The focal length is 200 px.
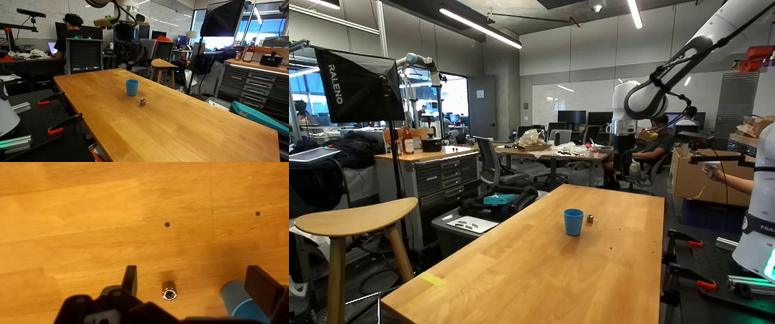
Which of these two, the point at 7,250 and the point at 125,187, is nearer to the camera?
the point at 125,187

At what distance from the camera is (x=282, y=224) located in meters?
0.340

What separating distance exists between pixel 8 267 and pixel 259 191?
0.466m

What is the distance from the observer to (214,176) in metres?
0.327

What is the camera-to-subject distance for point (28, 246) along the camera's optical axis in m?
0.379

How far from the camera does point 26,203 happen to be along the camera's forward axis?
35.8 cm

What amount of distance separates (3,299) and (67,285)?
134 mm

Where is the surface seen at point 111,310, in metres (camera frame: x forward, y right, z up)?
(0.109, -0.018, -0.036)

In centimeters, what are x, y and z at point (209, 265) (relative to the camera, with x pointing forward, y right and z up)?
(36.8, 12.0, -4.3)

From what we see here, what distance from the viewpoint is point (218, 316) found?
396 millimetres

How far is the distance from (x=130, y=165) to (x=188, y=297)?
0.260 metres

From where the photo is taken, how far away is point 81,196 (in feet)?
1.142

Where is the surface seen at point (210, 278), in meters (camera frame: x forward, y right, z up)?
(0.374, 0.125, -0.066)

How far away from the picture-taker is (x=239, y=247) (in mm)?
356

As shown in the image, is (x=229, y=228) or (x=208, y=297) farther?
(x=208, y=297)

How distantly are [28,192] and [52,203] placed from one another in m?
0.041

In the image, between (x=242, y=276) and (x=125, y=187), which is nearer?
(x=125, y=187)

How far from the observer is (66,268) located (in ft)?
1.265

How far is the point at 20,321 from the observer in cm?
42.4

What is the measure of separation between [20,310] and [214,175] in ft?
1.457

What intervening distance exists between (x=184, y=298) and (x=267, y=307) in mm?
272
